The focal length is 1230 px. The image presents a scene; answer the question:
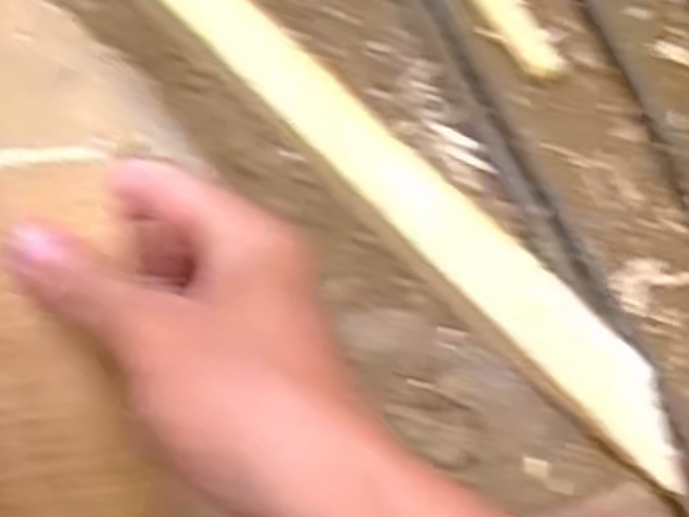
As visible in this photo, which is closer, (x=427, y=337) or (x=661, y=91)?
(x=427, y=337)

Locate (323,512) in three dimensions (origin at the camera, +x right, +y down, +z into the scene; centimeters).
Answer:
(-0.5, 6.5, 31.1)

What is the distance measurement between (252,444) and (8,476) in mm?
139

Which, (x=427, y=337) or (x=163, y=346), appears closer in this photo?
(x=163, y=346)

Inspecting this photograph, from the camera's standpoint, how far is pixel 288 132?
0.576 m

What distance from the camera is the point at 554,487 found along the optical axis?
55.2 centimetres

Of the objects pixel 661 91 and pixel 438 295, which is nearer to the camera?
pixel 438 295

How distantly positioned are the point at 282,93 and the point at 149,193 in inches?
8.02

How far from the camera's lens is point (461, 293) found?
21.82 inches

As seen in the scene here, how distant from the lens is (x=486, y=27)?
629 millimetres

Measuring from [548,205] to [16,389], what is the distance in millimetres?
290

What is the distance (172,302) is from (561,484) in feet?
0.891

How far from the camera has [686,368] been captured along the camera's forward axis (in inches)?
23.20

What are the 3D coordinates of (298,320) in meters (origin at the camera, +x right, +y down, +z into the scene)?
(-0.012, 0.017, 0.340)

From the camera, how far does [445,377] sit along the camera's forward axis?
57.1cm

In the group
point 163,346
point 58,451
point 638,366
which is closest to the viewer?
point 163,346

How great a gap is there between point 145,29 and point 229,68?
45 mm

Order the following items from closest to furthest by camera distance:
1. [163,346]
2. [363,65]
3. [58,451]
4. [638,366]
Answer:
1. [163,346]
2. [58,451]
3. [638,366]
4. [363,65]

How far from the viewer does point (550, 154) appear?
0.620m

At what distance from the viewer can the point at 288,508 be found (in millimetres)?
313

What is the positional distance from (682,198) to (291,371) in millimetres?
351

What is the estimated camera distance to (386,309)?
1.835 feet

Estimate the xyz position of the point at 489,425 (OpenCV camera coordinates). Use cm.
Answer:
(6.7, 7.7, 55.8)
